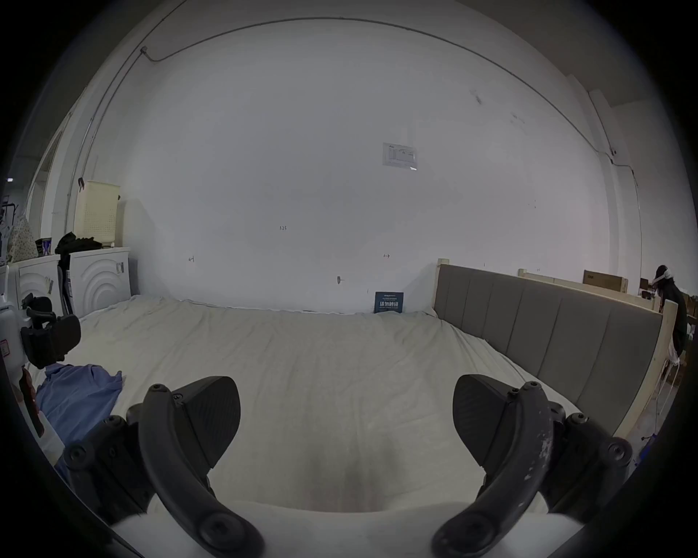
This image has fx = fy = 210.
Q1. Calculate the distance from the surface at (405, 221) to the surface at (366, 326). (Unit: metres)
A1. About 0.668 metres.

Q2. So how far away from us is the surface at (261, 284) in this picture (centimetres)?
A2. The surface at (261, 284) sits about 115.0 centimetres away.

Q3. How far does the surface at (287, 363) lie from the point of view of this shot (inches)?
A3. About 22.4 inches from the camera.

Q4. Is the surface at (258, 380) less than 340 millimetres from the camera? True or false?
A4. false

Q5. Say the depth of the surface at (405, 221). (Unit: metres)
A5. About 1.182 metres.

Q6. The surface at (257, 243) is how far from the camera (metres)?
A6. About 1.117 metres.

